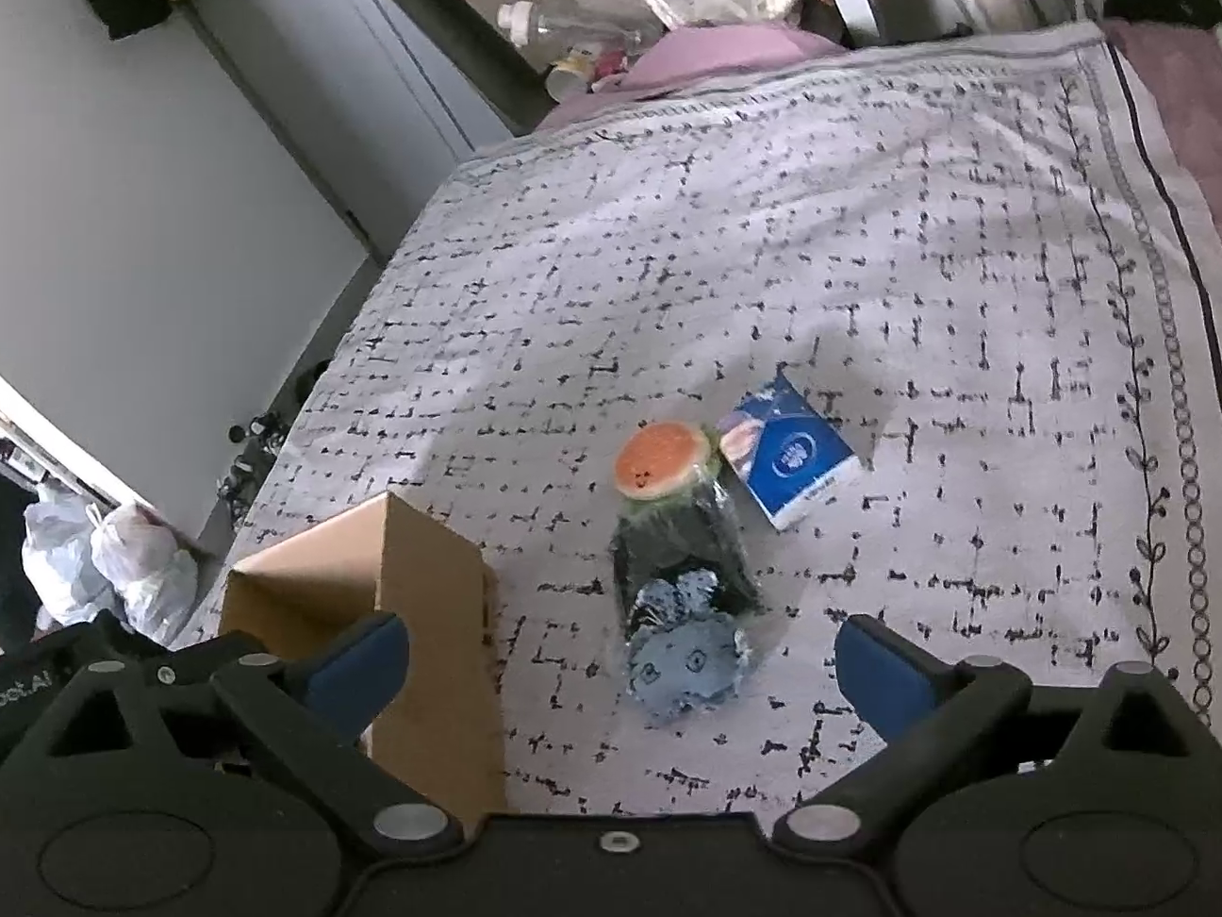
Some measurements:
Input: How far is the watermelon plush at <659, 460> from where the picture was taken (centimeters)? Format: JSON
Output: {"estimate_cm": 37.3}
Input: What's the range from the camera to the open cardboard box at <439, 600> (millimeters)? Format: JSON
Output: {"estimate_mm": 354}
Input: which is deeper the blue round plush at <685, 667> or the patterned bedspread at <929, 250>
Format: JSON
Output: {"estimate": "patterned bedspread"}
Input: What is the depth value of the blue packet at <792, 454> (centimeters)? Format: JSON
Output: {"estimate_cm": 34.2}
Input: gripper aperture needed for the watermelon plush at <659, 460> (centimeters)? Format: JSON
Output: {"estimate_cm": 5.8}
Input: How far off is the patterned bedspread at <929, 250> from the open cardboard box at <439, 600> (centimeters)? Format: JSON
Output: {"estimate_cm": 36.1}
